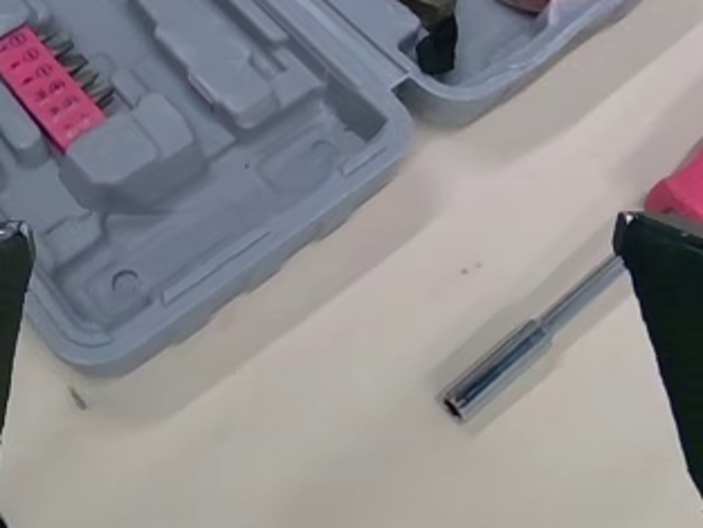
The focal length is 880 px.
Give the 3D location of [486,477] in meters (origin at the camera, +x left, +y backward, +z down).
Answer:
(-0.033, -0.237, 0.053)

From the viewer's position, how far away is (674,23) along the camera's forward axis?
0.31 meters

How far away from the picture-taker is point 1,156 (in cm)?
25.1

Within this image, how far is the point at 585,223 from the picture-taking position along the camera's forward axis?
10.65 inches

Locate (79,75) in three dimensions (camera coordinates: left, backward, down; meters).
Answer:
(0.084, -0.263, -0.058)

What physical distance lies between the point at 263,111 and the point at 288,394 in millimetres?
83

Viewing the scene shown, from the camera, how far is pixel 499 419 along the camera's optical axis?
0.800 feet

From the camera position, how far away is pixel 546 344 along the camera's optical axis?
251 mm

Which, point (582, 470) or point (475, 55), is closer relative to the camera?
point (582, 470)

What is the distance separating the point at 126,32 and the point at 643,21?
0.566 feet

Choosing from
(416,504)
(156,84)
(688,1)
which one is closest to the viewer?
(416,504)

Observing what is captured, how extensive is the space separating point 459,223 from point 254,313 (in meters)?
0.07

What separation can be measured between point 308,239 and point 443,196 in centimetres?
4.5

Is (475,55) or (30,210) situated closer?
(30,210)

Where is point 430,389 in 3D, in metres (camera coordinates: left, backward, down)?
(-0.020, -0.246, 0.033)

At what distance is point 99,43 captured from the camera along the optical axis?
0.890ft

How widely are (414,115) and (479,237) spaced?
0.04m

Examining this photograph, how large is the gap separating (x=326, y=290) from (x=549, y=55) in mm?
99

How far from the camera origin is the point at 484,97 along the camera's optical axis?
0.880 feet

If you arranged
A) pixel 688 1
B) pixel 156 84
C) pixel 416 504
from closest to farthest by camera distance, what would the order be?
pixel 416 504 → pixel 156 84 → pixel 688 1

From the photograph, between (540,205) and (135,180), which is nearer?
(135,180)

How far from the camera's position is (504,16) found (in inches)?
11.37

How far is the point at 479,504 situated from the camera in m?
0.23
